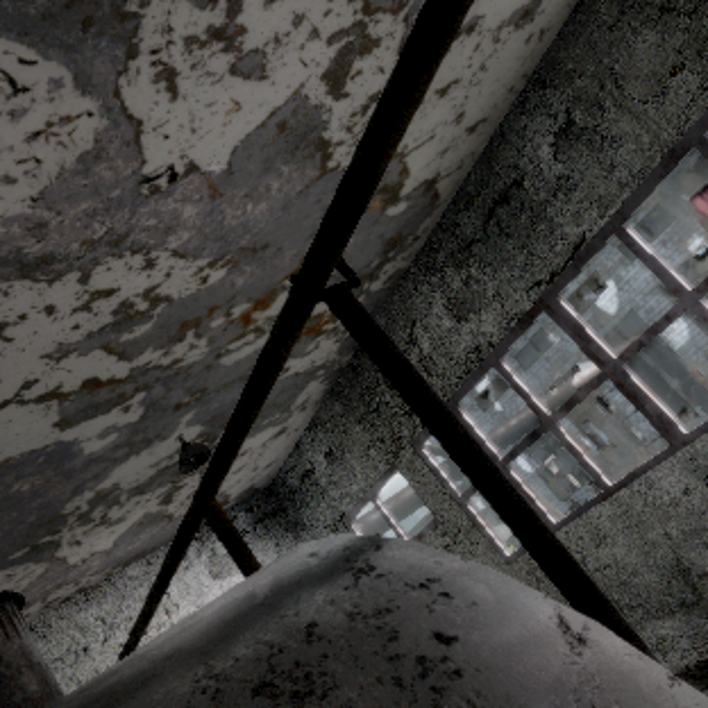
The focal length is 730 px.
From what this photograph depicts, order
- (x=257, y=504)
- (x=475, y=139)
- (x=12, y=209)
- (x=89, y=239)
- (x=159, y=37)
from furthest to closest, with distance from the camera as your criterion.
(x=257, y=504)
(x=475, y=139)
(x=89, y=239)
(x=12, y=209)
(x=159, y=37)

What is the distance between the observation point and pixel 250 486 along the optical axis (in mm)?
15681

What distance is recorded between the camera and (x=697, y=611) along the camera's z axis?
9.55 metres

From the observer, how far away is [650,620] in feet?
33.3

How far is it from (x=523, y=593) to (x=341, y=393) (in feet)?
37.1

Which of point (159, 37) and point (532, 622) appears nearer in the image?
point (532, 622)

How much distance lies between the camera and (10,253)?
17.3 ft

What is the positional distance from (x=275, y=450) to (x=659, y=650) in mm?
7565

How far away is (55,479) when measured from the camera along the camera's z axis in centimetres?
894

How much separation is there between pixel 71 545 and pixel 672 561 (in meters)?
8.76

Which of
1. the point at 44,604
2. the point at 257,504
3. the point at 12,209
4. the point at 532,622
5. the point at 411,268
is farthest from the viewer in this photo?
the point at 257,504

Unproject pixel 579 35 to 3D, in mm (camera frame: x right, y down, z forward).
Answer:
(2408, -3449, 8050)

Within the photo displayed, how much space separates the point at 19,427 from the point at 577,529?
7.55 m

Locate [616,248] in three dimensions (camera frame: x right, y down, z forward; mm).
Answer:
(11991, -4893, 34492)

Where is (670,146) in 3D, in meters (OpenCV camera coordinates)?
(3.26, -2.16, 7.79)

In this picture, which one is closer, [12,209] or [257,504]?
[12,209]

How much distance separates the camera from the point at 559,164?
8.74 m

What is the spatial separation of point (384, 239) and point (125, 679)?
26.0ft

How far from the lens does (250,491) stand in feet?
52.5

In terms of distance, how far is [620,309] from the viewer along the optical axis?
35.4 m

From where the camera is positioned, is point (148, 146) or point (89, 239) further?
point (89, 239)

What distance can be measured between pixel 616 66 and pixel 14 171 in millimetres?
6211

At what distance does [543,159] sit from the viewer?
887cm
